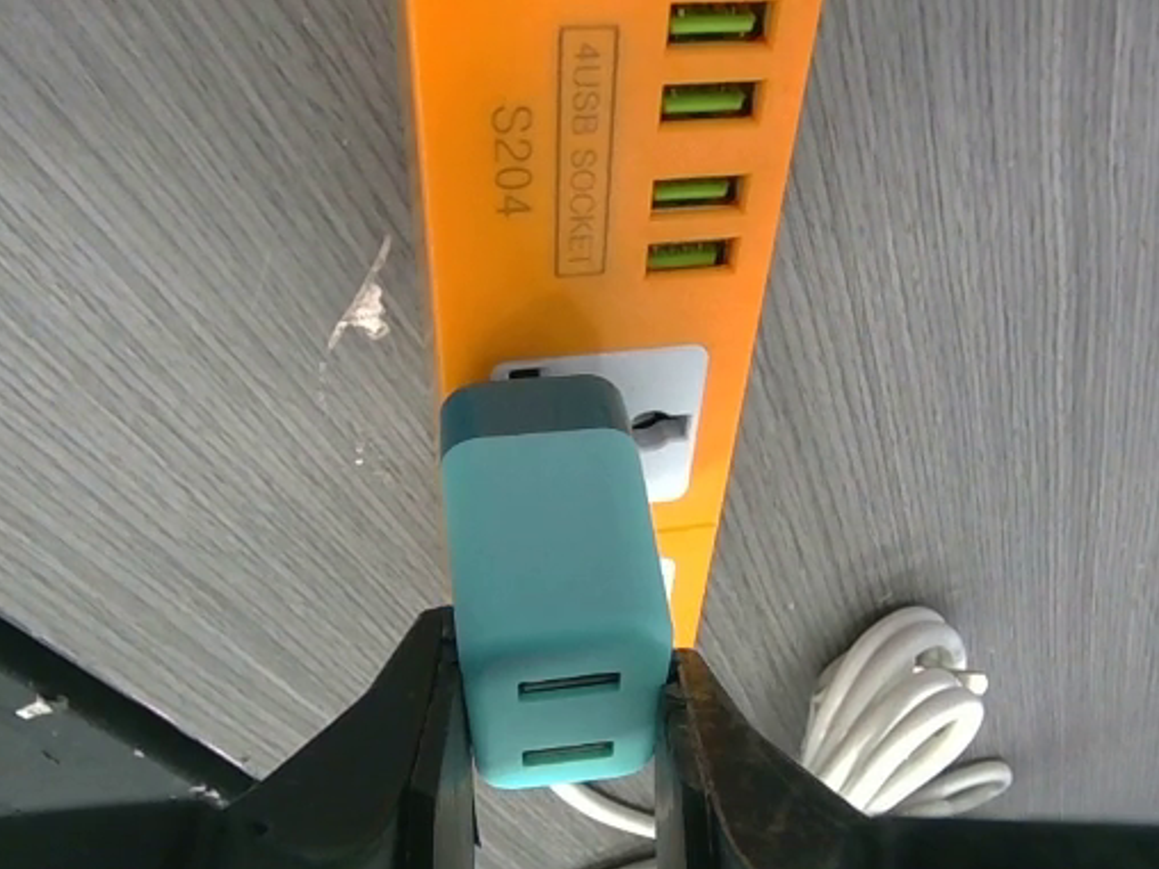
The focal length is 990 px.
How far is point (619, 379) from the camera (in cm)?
14.6
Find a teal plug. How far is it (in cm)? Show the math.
Position in the image: (546, 509)
Endpoints: (538, 377), (578, 781)
Apparent span = sqrt((578 - 538)^2 + (781 - 377)^2) = 406 px
Physical span ≈ 5.3 cm
Depth = focal length * physical span / apparent span = 990 * 5.3 / 406 = 12.9 cm
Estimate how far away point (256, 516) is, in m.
0.196
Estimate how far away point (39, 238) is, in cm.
14.6
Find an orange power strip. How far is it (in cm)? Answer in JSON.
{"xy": [601, 103], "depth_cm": 11.4}
